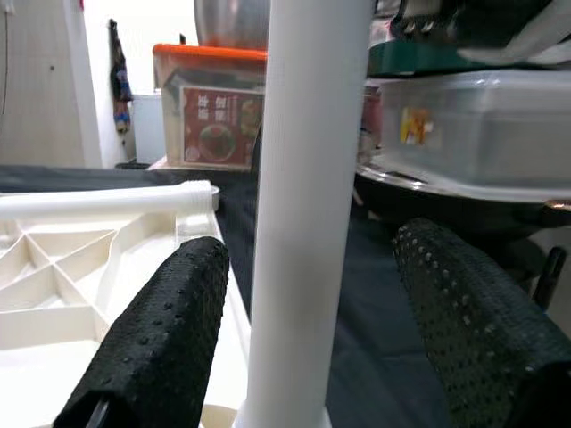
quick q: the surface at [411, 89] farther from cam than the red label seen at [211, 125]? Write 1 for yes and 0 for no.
0

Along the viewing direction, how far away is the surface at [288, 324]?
0.113 metres.

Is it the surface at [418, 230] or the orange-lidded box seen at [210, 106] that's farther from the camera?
The orange-lidded box seen at [210, 106].

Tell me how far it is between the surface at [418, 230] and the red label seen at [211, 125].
0.795 metres.

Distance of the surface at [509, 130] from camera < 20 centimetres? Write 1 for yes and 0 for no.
0

